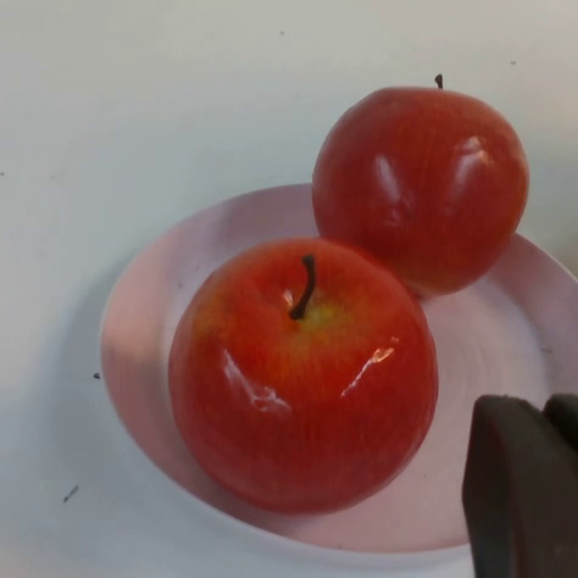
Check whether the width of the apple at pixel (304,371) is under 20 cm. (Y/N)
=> Y.
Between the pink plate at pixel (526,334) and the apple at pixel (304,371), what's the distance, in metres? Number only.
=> 0.14
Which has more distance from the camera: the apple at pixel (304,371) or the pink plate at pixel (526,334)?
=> pink plate
